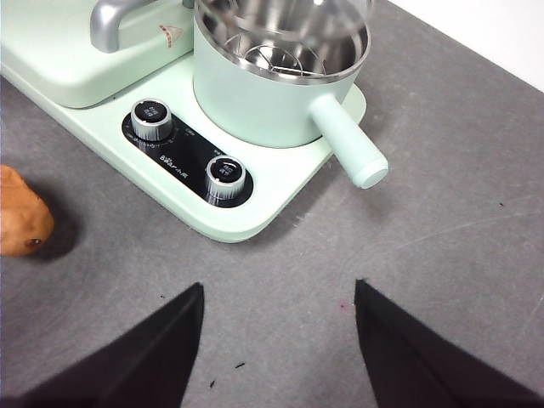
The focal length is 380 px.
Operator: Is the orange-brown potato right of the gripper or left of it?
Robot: Left
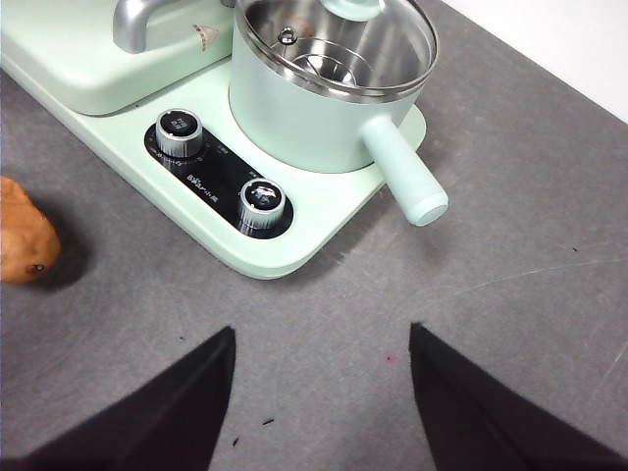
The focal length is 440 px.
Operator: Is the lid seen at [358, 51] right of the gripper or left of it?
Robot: Right
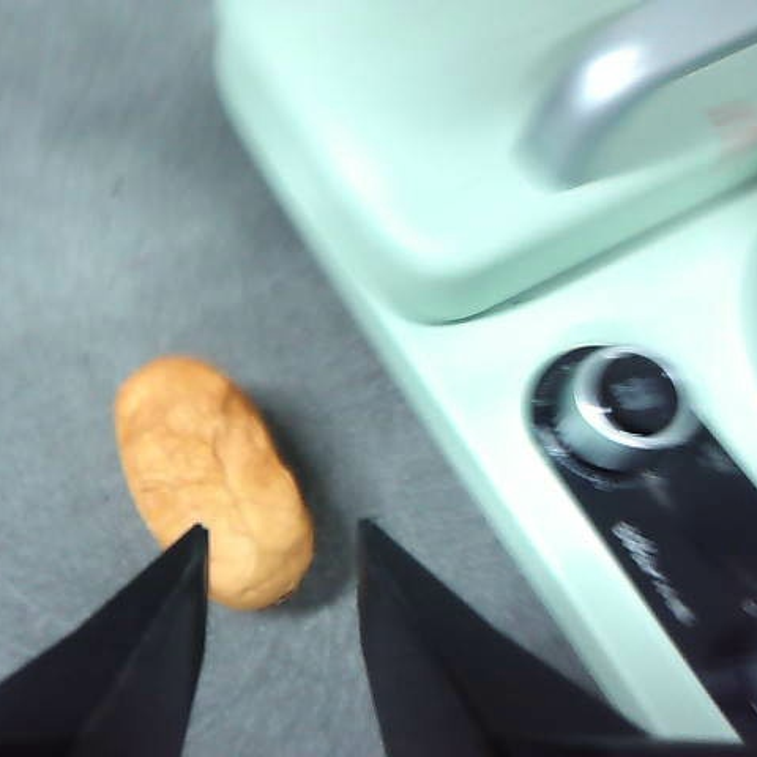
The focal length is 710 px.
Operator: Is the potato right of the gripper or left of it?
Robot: Left
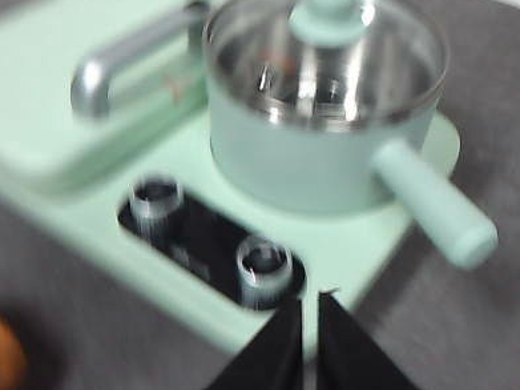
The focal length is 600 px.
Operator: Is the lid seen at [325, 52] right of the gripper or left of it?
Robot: Right
